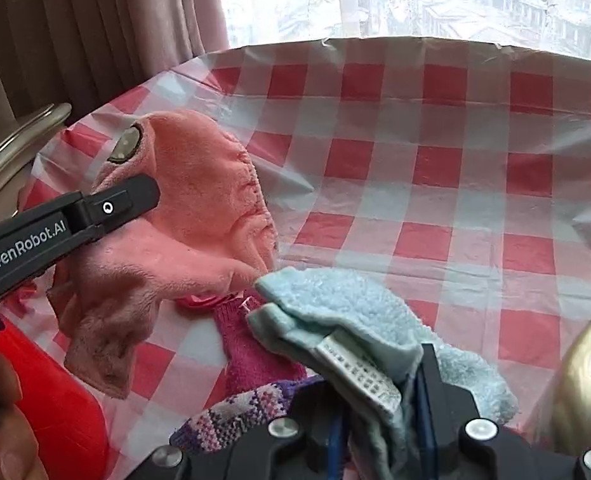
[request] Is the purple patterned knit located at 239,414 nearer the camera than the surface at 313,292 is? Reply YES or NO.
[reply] NO
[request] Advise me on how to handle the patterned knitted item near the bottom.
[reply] Grip it gently to avoid snagging
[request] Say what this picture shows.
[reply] Black grippers hold a pink cloth and a light blue cloth, with knitted items nearby, in front of a red and white checked covering.
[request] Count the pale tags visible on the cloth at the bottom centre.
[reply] One
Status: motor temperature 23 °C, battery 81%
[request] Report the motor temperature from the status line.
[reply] 23 °C
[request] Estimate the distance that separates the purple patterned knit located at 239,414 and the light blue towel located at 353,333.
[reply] The purple patterned knit located at 239,414 and the light blue towel located at 353,333 are 195 millimetres apart.
